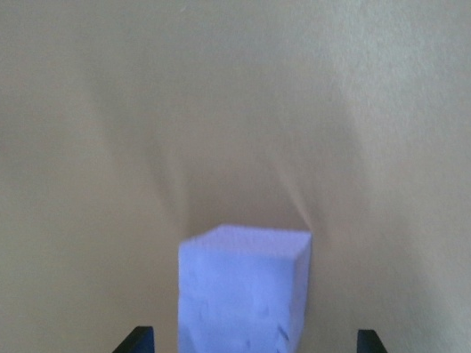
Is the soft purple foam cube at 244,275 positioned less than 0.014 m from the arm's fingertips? No
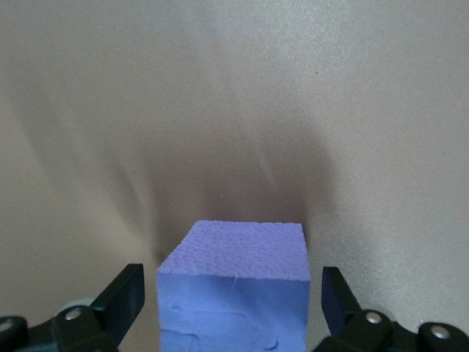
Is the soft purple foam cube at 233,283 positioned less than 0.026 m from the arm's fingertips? No
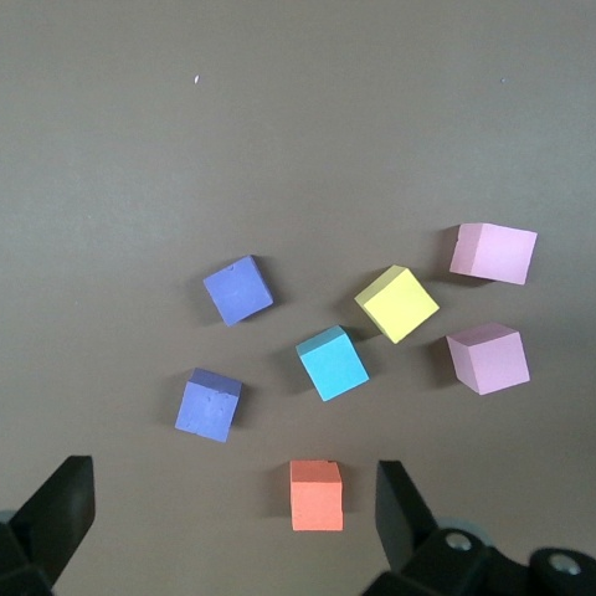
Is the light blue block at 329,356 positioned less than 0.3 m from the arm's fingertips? No
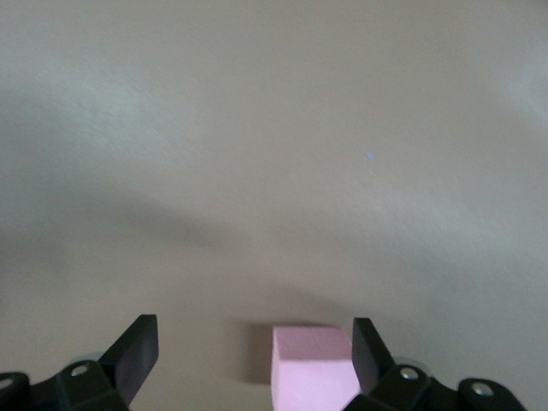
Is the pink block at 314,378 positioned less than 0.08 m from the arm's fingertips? No
